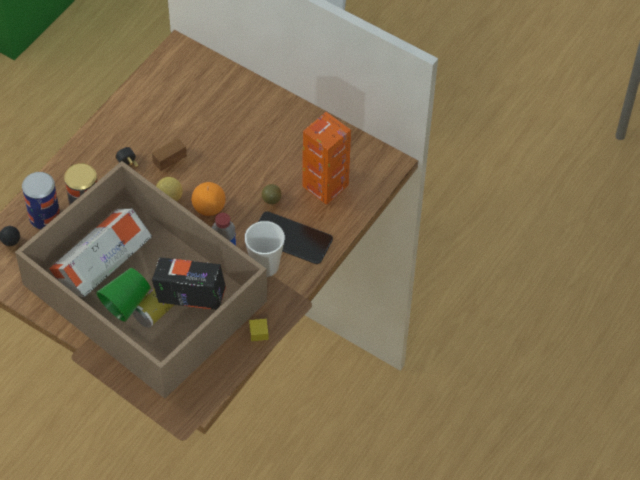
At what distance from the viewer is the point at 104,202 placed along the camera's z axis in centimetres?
357.0

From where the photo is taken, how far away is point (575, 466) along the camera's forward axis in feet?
14.13

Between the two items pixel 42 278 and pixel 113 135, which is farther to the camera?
pixel 113 135

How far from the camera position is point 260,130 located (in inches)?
147.50

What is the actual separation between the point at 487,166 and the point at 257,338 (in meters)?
1.55

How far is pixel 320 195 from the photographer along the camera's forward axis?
363.0 centimetres

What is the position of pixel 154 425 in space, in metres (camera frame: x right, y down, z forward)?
(-0.418, 0.468, 4.353)

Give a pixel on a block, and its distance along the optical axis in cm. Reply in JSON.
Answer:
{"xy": [258, 329], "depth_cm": 343.7}

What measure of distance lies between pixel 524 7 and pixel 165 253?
1.98 meters

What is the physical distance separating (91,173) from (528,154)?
1.69 m

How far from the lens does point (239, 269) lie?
3472mm

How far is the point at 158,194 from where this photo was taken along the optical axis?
350.5cm

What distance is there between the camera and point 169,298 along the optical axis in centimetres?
340.9

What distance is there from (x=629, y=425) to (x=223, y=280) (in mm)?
1424

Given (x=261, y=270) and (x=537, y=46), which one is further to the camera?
(x=537, y=46)

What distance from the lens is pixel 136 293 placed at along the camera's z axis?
11.131 feet

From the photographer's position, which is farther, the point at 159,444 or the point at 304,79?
the point at 159,444

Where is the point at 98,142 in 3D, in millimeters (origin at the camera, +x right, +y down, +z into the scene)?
(-478, -210, 3722)
